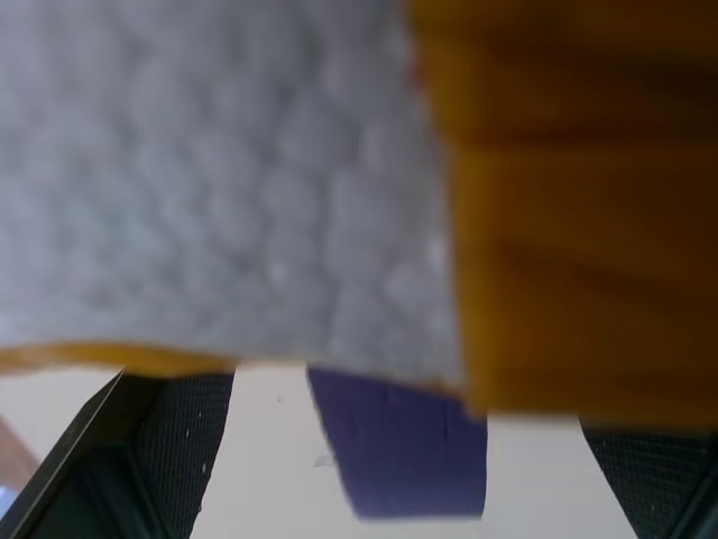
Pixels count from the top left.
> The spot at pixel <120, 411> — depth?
2.4 inches.
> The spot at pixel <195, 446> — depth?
2.9 inches.
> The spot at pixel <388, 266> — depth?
2.0 inches.
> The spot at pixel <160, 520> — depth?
2.5 inches.
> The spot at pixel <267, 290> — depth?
2.2 inches.
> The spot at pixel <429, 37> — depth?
1.6 inches.
